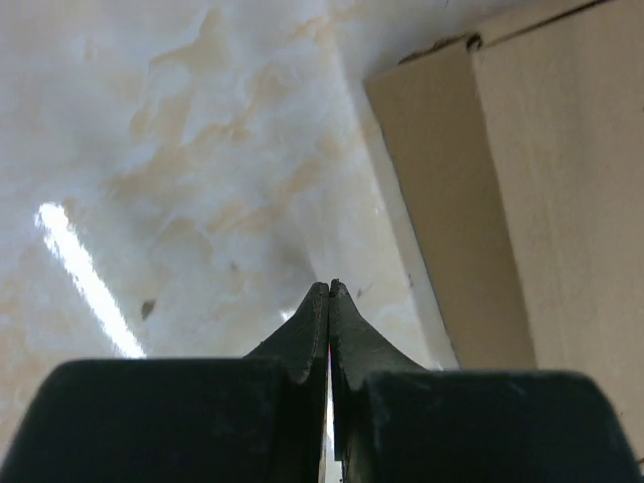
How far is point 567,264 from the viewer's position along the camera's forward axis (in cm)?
12.5

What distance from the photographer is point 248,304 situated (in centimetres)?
15.9

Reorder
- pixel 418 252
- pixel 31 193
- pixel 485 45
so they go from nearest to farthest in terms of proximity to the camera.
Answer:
pixel 485 45 → pixel 31 193 → pixel 418 252

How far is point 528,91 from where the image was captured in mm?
106

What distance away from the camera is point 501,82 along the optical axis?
0.103m

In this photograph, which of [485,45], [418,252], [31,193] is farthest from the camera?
[418,252]

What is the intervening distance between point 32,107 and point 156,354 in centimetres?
9.8

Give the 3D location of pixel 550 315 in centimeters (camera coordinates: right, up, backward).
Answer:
(7.4, -2.4, -12.9)

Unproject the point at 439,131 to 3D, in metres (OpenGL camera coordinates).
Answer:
(0.034, 0.034, -0.120)

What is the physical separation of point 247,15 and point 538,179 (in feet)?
0.353

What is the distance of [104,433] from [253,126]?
125mm

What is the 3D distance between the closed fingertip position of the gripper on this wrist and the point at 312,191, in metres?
0.039

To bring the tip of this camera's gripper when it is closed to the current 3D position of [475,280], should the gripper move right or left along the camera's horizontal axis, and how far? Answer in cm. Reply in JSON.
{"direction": "right", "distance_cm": 5.3}

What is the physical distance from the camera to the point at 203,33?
130 mm

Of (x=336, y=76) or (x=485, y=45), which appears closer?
(x=485, y=45)

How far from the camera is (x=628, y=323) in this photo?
138 mm

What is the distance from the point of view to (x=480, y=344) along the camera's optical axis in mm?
162

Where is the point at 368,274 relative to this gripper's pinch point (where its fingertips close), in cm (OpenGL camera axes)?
(1.7, 0.5, -1.9)

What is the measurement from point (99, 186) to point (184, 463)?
13.2 cm

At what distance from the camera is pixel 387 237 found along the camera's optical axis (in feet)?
0.542

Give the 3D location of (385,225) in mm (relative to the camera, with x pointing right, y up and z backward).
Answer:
(24, 7, -164)

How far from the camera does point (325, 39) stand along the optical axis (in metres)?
0.139

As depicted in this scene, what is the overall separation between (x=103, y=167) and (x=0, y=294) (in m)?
0.059

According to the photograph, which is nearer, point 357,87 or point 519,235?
point 519,235

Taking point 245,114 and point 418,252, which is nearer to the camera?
point 245,114

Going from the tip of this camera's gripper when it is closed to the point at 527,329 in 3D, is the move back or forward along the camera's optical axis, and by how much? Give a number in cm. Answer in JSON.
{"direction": "back", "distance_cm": 2.0}
